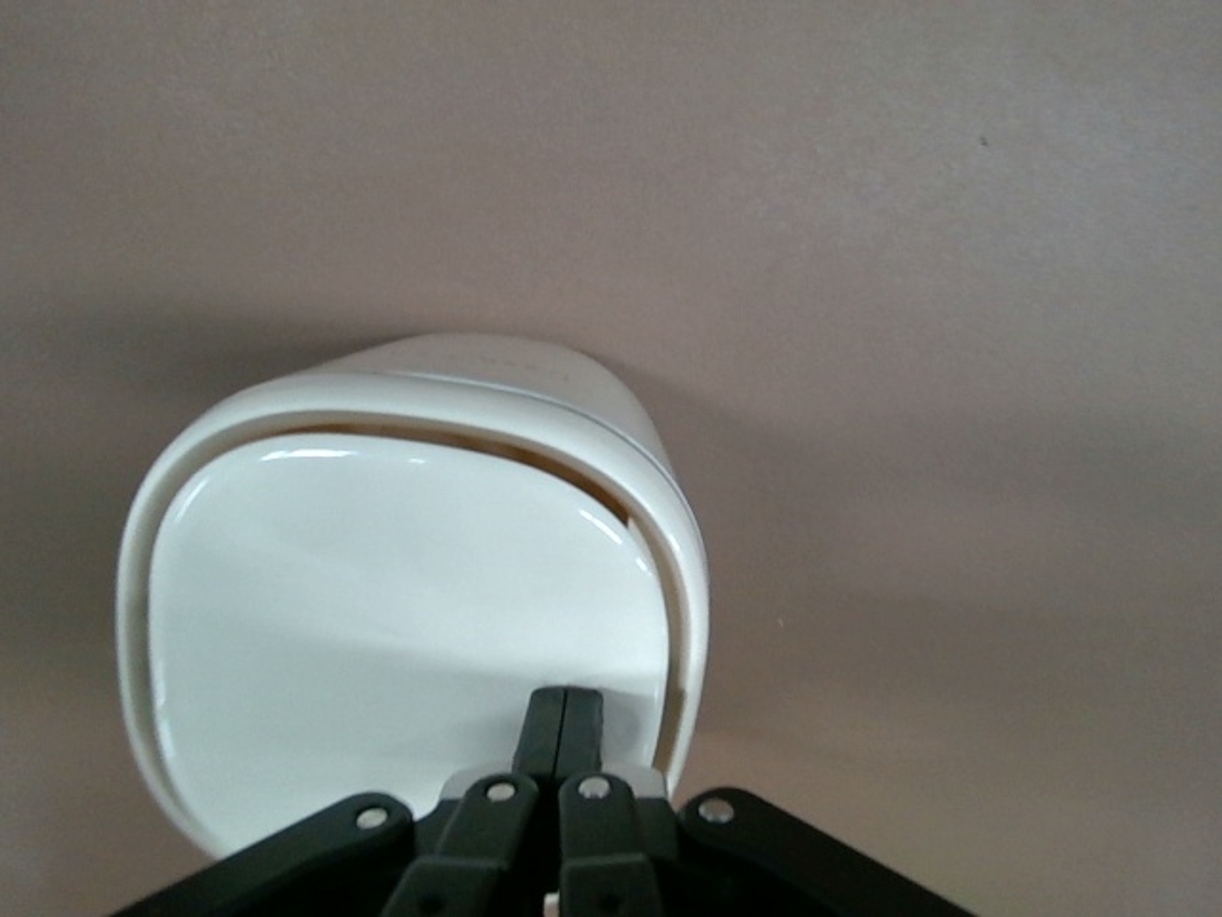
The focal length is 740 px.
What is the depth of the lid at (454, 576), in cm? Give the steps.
Actual size ≈ 12.5 cm
Opposite edges: (119, 628), (697, 539)
Size in the image = √((697 − 119)² + (628 − 539)²) = 585 px
Distance from the camera = focal length × actual size ÷ size in the image = 740 × 12.5 ÷ 585 = 15.8 cm
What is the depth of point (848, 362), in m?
0.275
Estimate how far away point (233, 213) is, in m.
0.259
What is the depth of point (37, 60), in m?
0.246
